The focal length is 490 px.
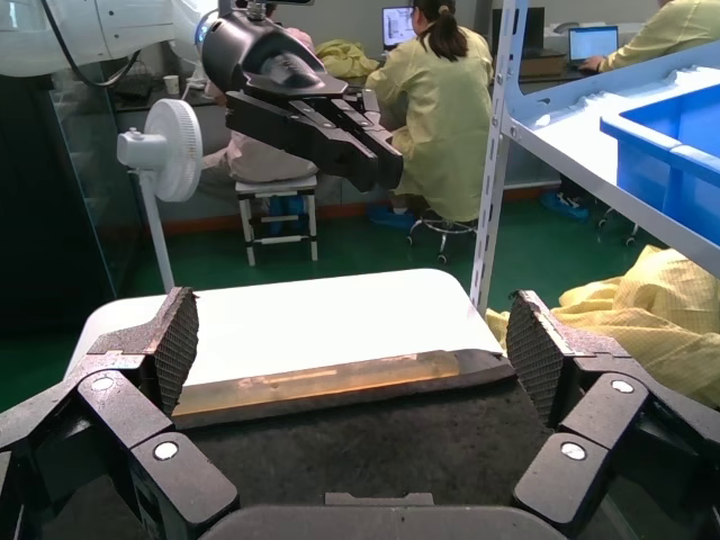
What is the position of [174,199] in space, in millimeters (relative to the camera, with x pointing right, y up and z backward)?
(-632, 239, -1632)

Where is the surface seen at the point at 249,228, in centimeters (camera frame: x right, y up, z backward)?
(-54.0, 19.8, -235.0)

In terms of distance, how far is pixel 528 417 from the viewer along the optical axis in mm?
543

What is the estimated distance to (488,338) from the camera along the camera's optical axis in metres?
0.690

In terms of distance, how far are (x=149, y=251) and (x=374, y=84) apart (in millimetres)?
1406

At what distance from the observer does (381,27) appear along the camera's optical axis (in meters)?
2.839

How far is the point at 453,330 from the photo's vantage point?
705 millimetres

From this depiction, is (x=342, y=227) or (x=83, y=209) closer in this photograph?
(x=83, y=209)

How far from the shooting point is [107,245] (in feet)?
6.183

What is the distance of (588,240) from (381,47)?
1604 millimetres

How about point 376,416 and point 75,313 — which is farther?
point 75,313

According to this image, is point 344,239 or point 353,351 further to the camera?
point 344,239

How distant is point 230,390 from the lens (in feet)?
1.873

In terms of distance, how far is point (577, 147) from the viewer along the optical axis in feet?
1.795

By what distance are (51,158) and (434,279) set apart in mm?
1383

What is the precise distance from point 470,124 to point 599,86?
5.297 ft

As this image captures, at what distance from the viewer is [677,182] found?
1.251ft

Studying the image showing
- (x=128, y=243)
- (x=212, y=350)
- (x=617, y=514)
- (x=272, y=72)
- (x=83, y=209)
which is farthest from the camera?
(x=128, y=243)

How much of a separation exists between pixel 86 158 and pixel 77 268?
41.2cm

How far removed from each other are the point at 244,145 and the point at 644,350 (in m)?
1.856

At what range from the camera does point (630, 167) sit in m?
0.435

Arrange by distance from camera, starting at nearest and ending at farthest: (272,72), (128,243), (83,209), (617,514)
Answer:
(272,72), (617,514), (83,209), (128,243)

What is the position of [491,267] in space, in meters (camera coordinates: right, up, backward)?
(0.196, 0.004, -0.758)
